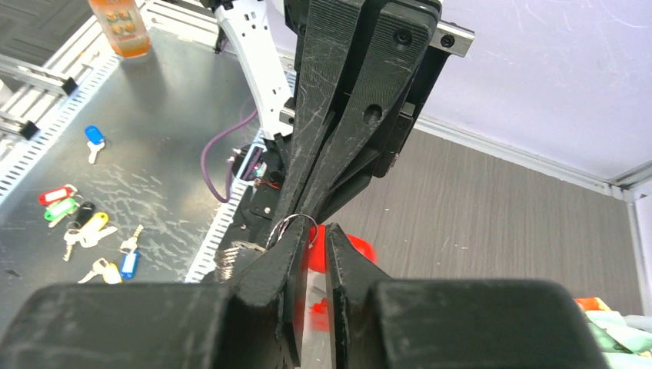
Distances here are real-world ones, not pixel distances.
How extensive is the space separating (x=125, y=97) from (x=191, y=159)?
0.666ft

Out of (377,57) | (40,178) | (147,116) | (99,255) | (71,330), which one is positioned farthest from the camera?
(147,116)

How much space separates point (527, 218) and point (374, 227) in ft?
1.105

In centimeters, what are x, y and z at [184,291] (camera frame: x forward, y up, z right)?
(3.4, -1.1, -1.4)

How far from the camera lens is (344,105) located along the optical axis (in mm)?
156

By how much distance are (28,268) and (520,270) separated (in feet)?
2.794

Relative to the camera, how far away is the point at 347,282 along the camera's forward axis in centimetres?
8.0

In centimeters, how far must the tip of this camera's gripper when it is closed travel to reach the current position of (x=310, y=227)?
0.9

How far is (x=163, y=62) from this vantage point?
0.725 metres

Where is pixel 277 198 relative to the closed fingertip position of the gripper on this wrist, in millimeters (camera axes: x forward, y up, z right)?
(468, -1, -80)

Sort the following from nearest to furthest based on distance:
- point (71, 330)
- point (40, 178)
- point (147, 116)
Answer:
point (71, 330)
point (40, 178)
point (147, 116)

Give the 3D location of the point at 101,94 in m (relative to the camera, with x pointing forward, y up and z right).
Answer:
(0.667, 0.190, -0.447)

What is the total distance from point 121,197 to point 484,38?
0.725 meters

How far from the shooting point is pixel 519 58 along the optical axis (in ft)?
2.072

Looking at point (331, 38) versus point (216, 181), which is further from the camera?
point (216, 181)

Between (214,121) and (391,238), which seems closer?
(391,238)

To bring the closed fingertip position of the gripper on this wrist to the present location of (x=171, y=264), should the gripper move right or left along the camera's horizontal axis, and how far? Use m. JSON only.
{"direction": "left", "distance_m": 0.246}

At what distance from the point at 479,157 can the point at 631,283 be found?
0.385m

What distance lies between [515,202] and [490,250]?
138mm

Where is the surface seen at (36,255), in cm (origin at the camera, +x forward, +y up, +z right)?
(52.2, -10.6, -45.3)

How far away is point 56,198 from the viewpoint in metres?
0.559

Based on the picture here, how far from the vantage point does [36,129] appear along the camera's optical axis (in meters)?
0.608

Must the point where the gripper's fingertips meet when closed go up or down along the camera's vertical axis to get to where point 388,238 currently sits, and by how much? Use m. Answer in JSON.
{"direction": "down", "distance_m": 0.076}

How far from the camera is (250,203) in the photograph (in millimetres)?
608

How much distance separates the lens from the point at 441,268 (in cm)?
61.8

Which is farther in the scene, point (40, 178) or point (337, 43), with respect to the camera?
point (40, 178)

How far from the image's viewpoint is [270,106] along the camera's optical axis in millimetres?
492
